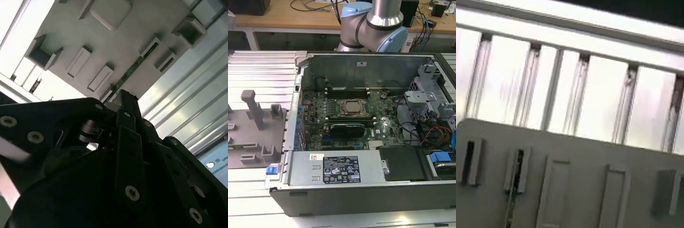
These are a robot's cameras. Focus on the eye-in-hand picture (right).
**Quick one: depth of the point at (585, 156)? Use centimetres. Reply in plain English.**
The z-distance from the camera to the point at (585, 156) is 34.3 cm.

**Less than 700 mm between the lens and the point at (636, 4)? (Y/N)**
N.

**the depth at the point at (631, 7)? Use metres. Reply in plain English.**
In camera coordinates, the point at (631, 7) has a depth of 1.229 m.

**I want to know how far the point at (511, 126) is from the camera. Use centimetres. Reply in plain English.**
In camera coordinates, the point at (511, 126) has a depth of 34.2 cm.

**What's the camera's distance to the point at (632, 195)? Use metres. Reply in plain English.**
Looking through the camera, the point at (632, 195) is about 0.343 m away.

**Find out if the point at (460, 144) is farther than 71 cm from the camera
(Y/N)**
N.

